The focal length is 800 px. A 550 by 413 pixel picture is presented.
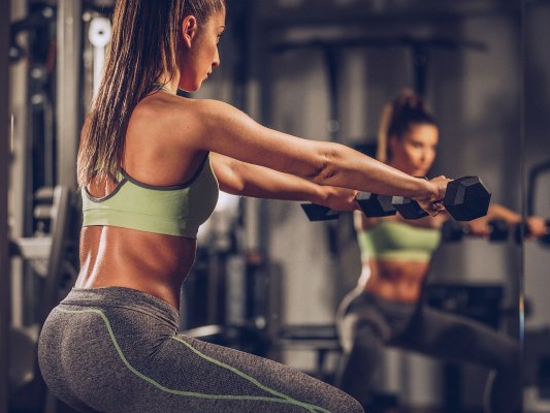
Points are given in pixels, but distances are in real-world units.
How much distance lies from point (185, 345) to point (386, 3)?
4.61 metres

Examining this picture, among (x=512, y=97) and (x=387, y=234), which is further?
(x=512, y=97)

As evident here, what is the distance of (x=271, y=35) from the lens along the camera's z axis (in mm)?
5938

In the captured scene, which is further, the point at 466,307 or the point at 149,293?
the point at 466,307

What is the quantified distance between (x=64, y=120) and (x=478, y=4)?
11.3 ft

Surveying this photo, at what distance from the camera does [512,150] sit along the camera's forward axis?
18.0ft

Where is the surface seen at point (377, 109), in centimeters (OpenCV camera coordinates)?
(73, -69, 574)

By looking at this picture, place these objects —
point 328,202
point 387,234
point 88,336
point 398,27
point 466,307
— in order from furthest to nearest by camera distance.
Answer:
point 398,27 → point 466,307 → point 387,234 → point 328,202 → point 88,336

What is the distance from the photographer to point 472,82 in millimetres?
5566

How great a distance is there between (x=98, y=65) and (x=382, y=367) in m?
3.16

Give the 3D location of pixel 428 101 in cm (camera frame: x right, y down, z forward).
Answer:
(107, -73, 558)

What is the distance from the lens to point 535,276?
14.2 ft

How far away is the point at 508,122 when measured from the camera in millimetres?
5511

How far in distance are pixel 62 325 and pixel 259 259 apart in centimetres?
391

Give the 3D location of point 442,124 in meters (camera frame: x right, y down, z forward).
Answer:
(1.16, -0.57, 5.58)

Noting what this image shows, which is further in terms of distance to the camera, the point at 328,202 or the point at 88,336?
the point at 328,202

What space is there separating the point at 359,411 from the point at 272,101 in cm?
457

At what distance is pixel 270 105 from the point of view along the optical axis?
592cm

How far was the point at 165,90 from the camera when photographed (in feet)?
5.44

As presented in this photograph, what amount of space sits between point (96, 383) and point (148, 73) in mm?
634

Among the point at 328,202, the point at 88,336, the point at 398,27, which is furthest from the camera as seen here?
the point at 398,27

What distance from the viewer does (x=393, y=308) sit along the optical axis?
3.61 meters

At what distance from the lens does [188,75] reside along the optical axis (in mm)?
1754
